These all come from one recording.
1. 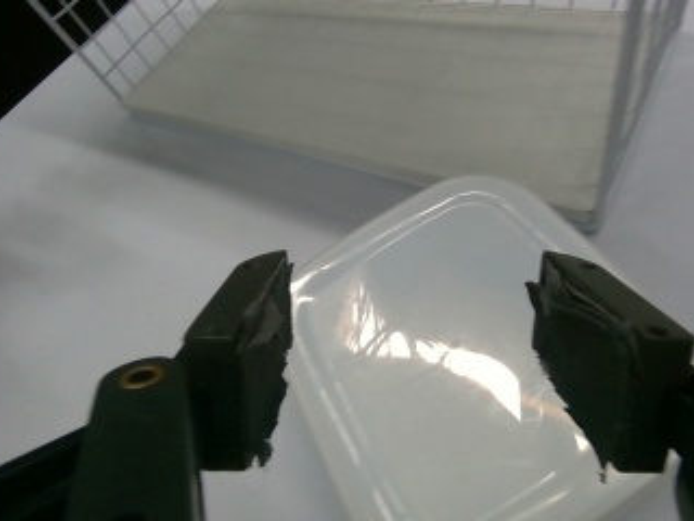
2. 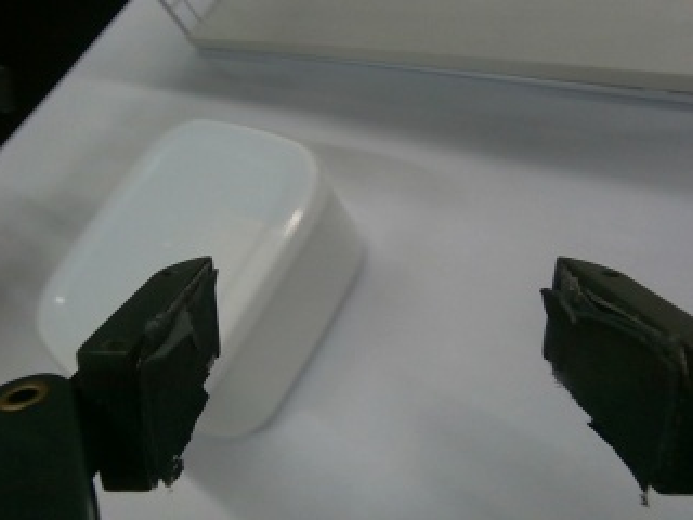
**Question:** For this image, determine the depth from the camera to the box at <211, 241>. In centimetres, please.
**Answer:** 18.4

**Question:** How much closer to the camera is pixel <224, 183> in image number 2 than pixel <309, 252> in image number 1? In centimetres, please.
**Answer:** 8.5

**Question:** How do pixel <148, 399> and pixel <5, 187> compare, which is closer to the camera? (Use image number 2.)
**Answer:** pixel <148, 399>

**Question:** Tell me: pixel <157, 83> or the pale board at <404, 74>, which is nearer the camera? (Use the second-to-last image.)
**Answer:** pale board at <404, 74>

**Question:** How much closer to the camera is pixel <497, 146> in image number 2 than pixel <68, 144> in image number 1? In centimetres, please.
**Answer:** 20.8

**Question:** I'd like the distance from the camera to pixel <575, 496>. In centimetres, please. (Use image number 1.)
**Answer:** 12.0

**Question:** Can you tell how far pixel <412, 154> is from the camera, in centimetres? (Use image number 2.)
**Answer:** 24.7

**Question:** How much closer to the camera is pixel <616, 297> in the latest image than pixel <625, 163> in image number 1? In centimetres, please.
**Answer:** 16.1

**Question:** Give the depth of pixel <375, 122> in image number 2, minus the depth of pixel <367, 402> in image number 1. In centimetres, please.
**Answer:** 11.6

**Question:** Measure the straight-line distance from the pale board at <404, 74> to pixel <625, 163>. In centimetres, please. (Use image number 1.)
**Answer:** 15.0

